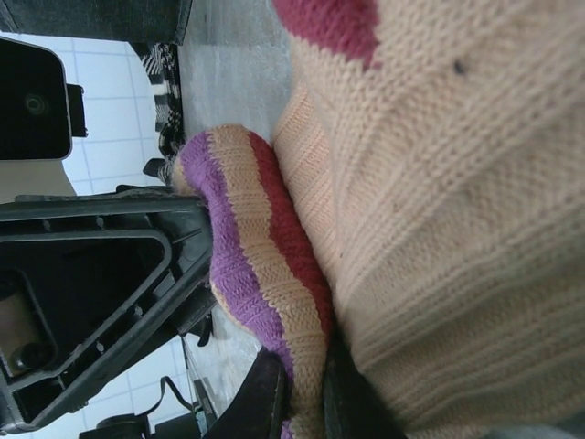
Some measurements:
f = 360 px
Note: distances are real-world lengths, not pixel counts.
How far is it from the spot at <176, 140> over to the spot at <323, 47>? Approx. 27.7 cm.
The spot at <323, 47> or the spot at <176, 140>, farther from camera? The spot at <176, 140>.
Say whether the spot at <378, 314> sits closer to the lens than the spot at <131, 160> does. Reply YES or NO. YES.
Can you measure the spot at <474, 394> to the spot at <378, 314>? Approx. 2.1 cm.
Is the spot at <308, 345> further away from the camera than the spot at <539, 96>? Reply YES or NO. YES.
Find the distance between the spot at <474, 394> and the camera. Approx. 6.1 cm.
